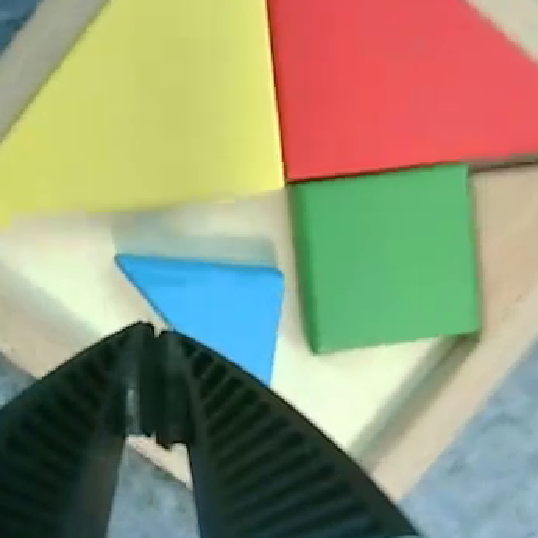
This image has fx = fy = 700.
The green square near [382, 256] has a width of 4 cm.
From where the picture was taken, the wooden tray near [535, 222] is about 14 cm away.
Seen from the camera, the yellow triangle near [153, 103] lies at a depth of 13 cm.
